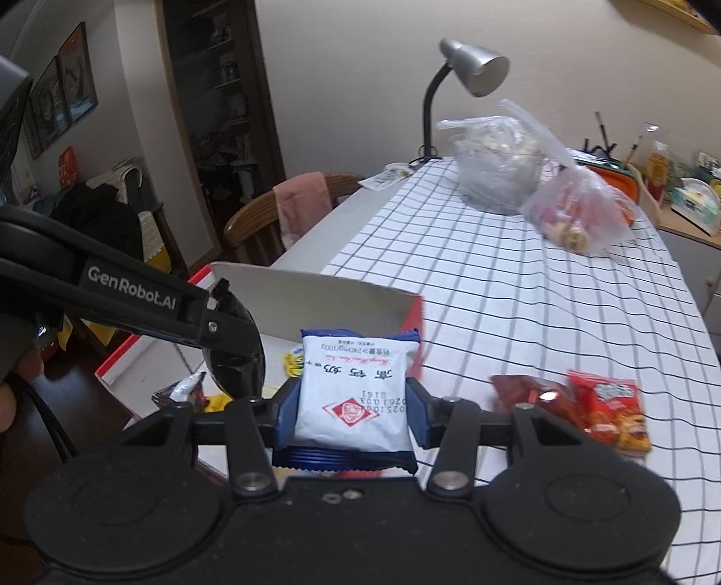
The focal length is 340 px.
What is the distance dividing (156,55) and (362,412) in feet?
7.589

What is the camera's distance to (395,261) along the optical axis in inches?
21.86

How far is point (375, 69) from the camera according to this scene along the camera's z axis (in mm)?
902

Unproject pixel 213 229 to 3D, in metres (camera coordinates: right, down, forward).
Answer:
(-1.004, -0.550, 2.201)

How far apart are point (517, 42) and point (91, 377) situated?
2.329m

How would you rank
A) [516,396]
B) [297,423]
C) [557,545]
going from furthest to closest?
1. [516,396]
2. [297,423]
3. [557,545]

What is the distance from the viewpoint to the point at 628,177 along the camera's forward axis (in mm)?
462

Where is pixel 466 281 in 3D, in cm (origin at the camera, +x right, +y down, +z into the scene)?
(17.2, -3.9, 49.3)

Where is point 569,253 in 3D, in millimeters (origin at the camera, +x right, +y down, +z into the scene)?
(398, -98, 522)

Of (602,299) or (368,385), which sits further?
(602,299)

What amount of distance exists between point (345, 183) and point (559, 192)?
60.0cm

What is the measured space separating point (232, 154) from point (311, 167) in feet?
7.956

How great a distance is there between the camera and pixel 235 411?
0.087 meters

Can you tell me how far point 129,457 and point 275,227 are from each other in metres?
0.890

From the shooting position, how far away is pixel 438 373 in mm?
367

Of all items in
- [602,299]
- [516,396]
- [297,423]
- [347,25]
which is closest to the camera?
[297,423]

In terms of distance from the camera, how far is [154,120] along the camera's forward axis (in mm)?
1523

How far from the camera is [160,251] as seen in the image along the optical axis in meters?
1.704

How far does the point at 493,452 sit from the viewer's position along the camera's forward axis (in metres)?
0.277

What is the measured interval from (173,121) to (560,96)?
81.15 inches

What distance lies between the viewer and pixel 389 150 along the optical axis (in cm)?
107.0

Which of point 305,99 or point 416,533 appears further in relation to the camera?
point 305,99
